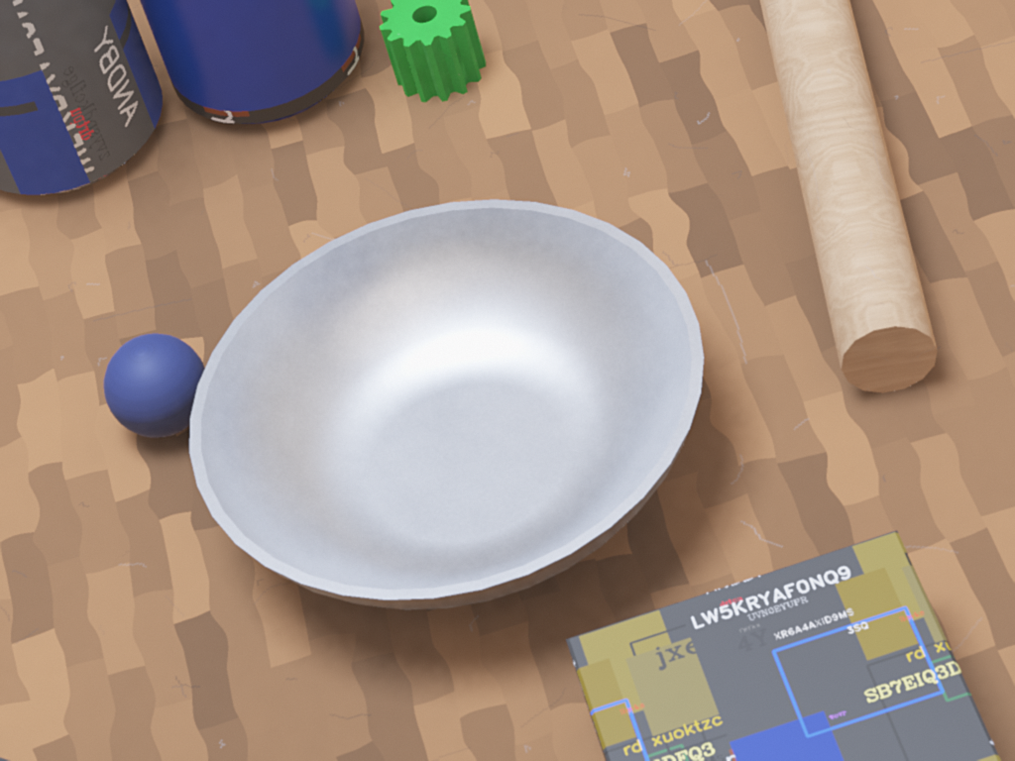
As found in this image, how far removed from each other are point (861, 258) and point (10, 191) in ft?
0.873

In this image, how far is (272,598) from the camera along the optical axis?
2.606 feet

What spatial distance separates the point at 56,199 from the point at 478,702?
0.240 m

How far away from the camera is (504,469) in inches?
31.58

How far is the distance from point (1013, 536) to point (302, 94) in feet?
0.872

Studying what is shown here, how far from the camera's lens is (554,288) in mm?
825

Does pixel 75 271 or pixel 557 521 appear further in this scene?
pixel 75 271

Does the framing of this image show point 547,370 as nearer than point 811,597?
No

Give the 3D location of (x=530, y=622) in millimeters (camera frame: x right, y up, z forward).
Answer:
(6, -61, 772)

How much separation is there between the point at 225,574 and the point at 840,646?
0.178 m

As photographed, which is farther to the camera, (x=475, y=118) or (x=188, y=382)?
(x=475, y=118)

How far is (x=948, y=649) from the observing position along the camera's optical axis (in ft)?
2.305

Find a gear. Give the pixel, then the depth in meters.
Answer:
(432, 47), 0.892 meters

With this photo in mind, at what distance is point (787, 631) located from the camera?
0.715 metres

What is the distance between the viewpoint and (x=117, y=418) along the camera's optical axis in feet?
2.722

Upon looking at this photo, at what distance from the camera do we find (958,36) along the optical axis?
0.881 m

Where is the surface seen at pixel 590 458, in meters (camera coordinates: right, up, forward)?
(0.022, -0.020, 0.799)

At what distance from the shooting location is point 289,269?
82.6 cm
